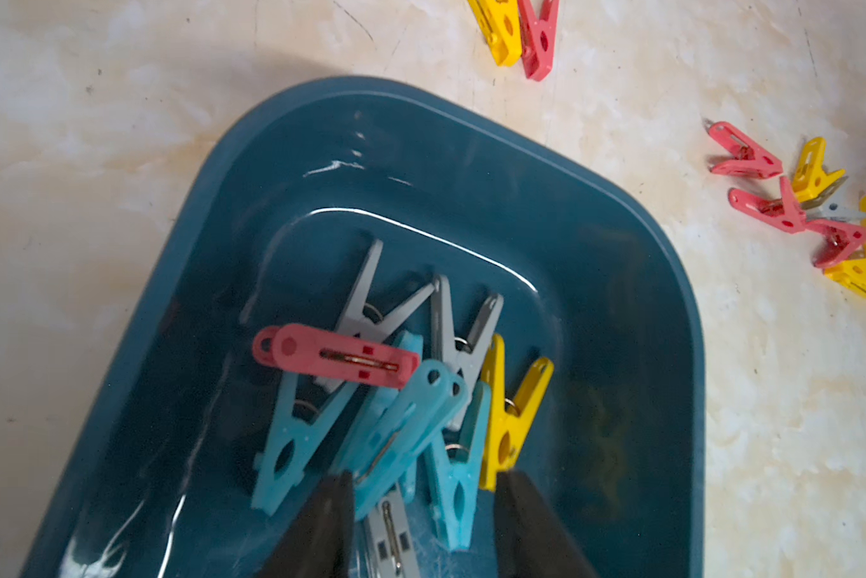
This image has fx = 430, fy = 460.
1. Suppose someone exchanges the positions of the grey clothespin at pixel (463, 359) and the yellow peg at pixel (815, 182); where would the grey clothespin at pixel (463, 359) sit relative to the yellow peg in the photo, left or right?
Right
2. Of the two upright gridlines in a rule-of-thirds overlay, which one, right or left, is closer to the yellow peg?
Right
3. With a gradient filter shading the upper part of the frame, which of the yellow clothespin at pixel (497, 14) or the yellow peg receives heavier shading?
The yellow clothespin
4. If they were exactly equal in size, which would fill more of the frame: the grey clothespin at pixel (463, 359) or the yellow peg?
The grey clothespin
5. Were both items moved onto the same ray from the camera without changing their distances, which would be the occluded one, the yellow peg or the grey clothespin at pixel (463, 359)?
The yellow peg
